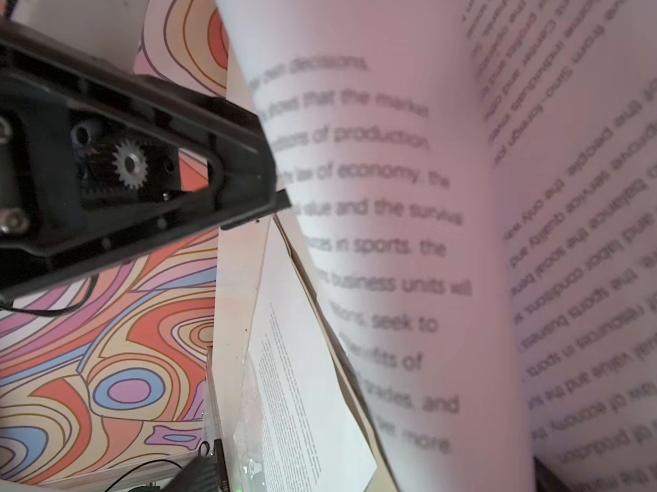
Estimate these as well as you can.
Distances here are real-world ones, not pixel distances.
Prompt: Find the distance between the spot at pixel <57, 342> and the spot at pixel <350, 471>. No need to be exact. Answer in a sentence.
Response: Going straight from the spot at pixel <57, 342> to the spot at pixel <350, 471> covers 27 inches.

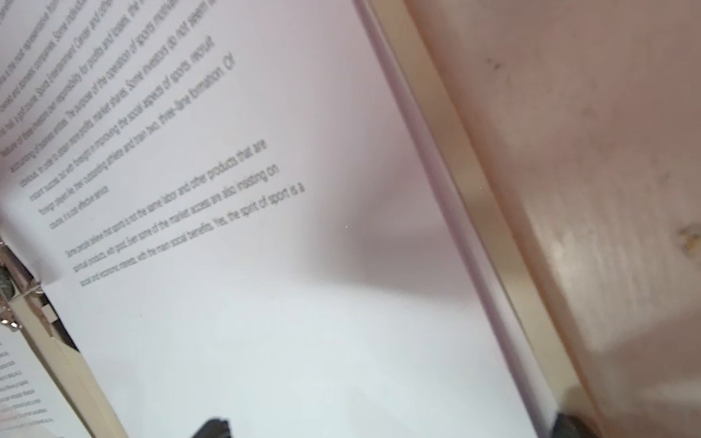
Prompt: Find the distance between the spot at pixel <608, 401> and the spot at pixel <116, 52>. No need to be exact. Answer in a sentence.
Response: Going straight from the spot at pixel <608, 401> to the spot at pixel <116, 52> covers 6 inches.

